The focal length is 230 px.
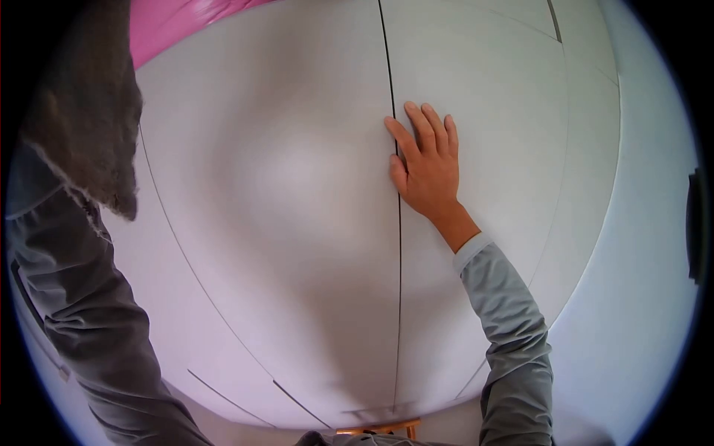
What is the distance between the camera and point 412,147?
11.51 inches

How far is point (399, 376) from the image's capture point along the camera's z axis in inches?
27.50

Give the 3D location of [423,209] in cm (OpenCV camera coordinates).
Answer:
(10.3, -2.4, 33.6)

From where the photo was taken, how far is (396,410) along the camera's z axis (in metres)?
0.976

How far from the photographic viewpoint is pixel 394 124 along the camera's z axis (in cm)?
29.1

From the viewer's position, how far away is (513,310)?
0.234 meters

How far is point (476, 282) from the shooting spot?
11.01 inches

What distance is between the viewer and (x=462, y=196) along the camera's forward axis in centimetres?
34.2

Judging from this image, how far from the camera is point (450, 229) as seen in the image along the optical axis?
0.319 meters

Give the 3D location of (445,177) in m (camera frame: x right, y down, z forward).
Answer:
(0.133, -0.069, 0.313)

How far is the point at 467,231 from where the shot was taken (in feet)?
1.016

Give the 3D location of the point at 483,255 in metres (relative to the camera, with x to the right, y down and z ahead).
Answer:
(0.179, 0.042, 0.282)
